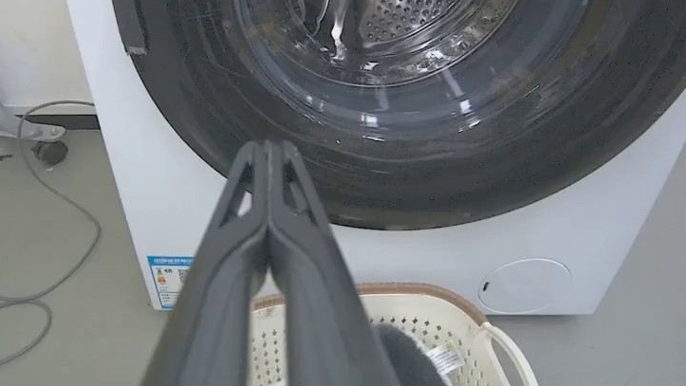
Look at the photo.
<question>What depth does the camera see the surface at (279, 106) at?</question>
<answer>Approximately 460mm</answer>
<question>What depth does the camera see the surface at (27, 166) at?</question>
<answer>Approximately 972mm</answer>
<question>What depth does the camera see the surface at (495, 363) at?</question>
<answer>Approximately 516mm</answer>
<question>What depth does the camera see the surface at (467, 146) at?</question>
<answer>Approximately 478mm</answer>
